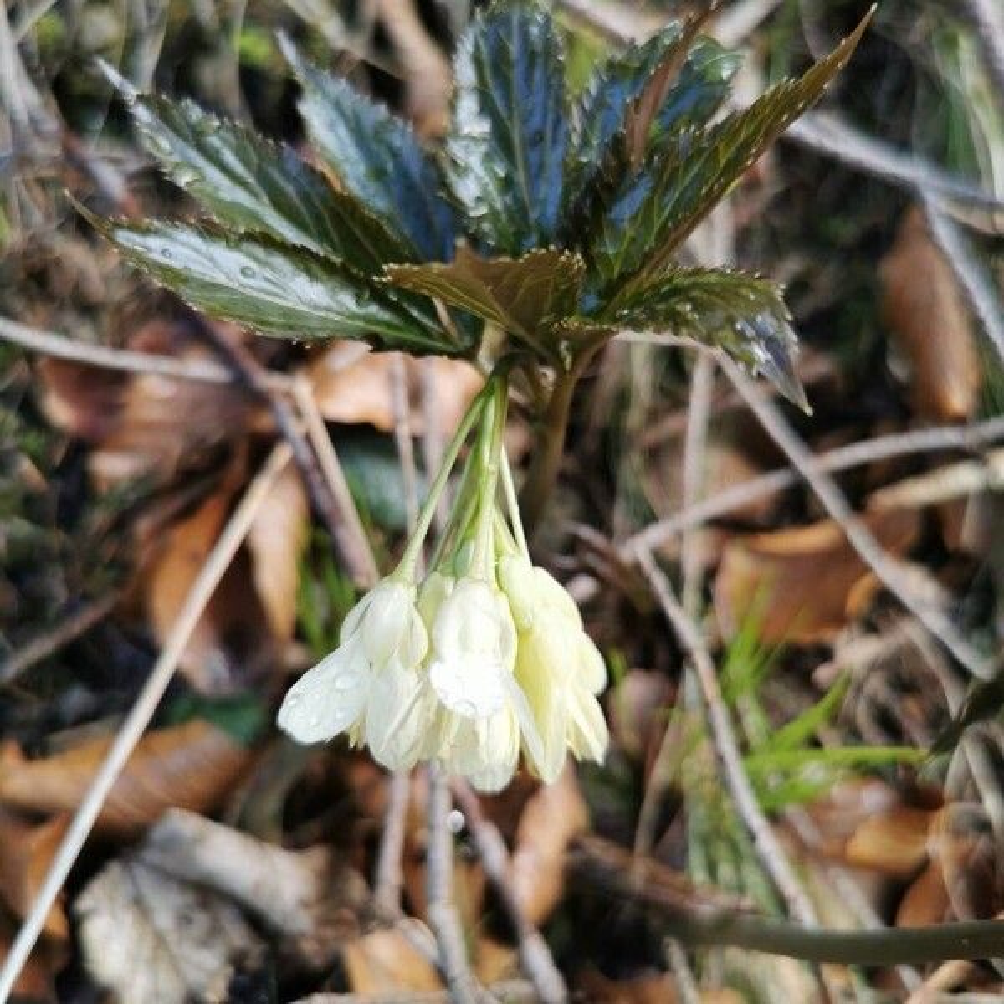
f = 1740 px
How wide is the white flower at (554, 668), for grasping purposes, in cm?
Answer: 0.9 centimetres
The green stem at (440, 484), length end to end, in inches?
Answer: 0.8 inches
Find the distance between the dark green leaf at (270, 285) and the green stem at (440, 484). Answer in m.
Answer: 0.027 metres
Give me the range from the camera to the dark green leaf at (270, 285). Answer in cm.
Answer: 17.5 centimetres
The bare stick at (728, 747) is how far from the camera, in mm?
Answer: 228 millimetres
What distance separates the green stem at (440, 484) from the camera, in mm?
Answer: 171 millimetres
